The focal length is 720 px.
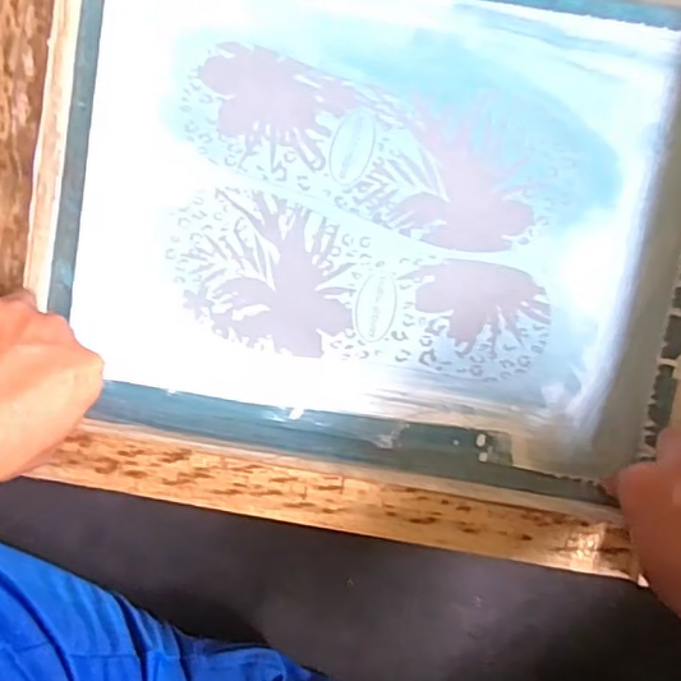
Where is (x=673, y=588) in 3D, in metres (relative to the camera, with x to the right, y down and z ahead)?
(0.163, 0.122, 0.355)

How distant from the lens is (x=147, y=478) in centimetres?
44.0

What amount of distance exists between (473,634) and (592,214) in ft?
0.95

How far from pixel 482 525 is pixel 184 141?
0.30 m

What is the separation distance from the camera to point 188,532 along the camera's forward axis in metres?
0.49

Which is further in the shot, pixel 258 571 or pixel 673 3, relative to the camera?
pixel 258 571

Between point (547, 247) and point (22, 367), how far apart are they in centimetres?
31.5

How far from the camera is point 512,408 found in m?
0.47

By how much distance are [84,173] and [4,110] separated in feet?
0.19

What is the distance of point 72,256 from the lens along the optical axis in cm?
46.4

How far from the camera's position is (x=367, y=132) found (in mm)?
459

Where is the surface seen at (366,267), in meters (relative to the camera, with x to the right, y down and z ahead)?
(0.015, -0.045, 0.465)

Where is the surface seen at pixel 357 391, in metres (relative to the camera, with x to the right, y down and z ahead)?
(0.010, 0.034, 0.471)

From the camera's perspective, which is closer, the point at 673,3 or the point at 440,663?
the point at 673,3

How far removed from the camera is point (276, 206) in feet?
1.52

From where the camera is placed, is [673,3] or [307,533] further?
[307,533]

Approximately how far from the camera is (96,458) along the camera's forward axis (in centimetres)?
43.9

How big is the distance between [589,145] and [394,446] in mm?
223

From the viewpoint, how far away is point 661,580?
1.186 ft

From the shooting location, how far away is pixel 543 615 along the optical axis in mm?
491

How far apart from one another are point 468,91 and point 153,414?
0.28 metres
